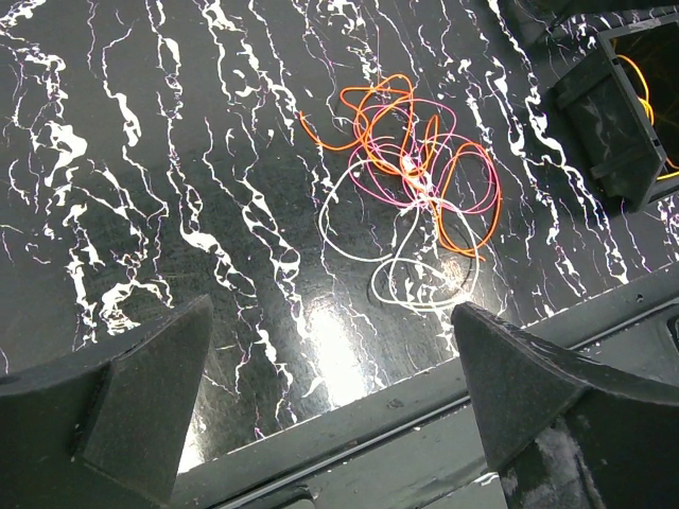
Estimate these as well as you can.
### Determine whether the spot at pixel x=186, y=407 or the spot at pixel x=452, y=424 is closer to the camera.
the spot at pixel x=186, y=407

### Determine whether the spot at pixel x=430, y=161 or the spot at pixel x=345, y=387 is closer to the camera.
the spot at pixel x=345, y=387

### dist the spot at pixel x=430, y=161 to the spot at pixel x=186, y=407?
36.0 centimeters

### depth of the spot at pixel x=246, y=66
40.1 centimeters

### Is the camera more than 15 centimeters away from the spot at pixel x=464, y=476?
yes

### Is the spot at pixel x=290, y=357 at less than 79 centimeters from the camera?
yes

